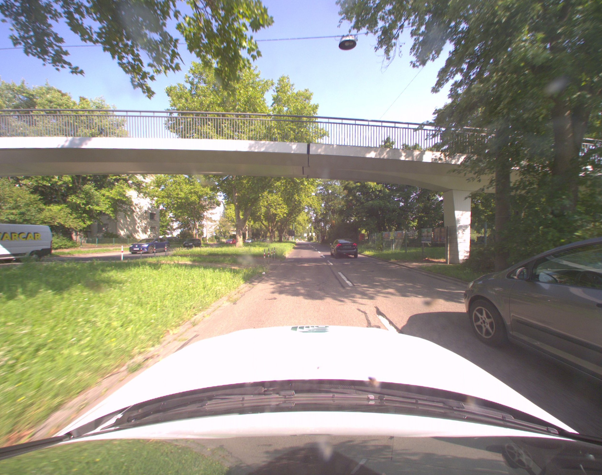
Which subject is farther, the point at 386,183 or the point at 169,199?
the point at 169,199

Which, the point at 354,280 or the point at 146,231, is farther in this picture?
the point at 146,231

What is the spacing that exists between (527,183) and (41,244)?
87.4 ft

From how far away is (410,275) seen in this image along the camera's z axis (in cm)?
896

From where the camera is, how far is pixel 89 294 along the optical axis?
450 centimetres

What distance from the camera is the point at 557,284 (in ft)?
7.22

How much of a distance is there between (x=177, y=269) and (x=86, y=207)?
29.8 m

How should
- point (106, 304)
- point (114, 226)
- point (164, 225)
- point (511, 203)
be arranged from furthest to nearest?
1. point (164, 225)
2. point (114, 226)
3. point (511, 203)
4. point (106, 304)

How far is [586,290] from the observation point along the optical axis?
202 cm

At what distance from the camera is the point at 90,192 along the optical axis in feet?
86.5

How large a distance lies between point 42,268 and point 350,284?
33.9ft

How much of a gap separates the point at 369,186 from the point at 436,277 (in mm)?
19268

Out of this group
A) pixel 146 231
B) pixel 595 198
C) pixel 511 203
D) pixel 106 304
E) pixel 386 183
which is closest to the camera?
pixel 106 304

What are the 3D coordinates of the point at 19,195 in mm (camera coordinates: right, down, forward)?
(-25368, -3706, 21739)

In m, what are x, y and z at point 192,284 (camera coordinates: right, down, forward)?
(-2.82, 1.23, 6.19)

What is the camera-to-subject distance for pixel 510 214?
7.36 m

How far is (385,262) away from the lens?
1360cm

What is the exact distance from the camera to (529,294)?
2.56m

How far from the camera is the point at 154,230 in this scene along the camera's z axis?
48227 mm

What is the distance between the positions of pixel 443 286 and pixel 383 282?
68.9 inches

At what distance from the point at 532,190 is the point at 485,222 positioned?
426cm

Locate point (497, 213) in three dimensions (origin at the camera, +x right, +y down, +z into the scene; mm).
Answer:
(6471, -771, 7459)

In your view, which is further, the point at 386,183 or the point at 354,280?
the point at 386,183
